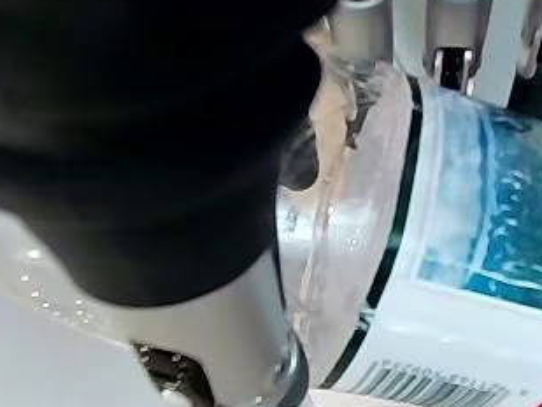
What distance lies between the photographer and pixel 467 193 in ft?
0.29

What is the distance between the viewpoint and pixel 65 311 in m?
0.09

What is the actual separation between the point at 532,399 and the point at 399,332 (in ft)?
0.09

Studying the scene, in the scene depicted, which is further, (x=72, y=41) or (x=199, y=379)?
(x=199, y=379)

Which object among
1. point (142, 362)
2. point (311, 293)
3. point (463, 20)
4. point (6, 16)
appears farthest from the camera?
point (463, 20)

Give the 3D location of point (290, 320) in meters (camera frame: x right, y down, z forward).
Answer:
(0.004, 0.020, 0.095)

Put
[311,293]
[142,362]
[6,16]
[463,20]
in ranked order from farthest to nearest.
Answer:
[463,20], [311,293], [142,362], [6,16]

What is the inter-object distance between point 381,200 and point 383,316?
2.0cm

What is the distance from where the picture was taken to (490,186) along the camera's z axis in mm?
91

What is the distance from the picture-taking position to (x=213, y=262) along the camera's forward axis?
64 millimetres

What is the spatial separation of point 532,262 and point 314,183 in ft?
0.13

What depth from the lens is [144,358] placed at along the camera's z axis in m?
0.07

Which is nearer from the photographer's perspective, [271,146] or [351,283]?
[271,146]

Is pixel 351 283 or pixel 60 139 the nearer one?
pixel 60 139

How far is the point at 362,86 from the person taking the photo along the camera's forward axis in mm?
107

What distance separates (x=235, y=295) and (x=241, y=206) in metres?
0.01

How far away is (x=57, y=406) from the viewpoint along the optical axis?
1481 millimetres

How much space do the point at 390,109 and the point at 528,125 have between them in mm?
28

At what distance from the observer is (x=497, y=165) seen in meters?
0.09

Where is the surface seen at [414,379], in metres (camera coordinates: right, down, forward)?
(0.026, 0.031, 0.095)

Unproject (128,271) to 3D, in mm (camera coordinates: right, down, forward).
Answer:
(-15, 7, 63)

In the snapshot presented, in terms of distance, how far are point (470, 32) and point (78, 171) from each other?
0.538ft

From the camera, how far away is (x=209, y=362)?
0.07m
